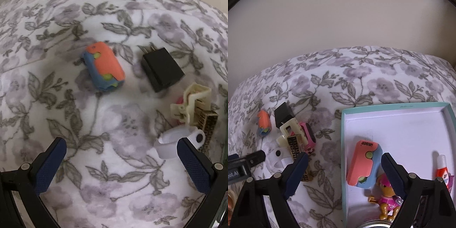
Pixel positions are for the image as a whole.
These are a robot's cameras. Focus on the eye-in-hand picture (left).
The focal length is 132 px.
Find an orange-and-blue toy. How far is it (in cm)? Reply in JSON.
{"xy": [104, 67], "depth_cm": 16.8}
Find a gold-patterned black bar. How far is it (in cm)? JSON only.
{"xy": [208, 125], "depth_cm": 12.8}
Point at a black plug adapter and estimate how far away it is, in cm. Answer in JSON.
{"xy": [161, 69], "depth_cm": 15.9}
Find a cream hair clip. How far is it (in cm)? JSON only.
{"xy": [191, 103], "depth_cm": 13.6}
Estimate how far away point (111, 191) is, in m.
0.150
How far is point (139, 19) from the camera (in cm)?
20.8
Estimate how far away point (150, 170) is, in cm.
15.7
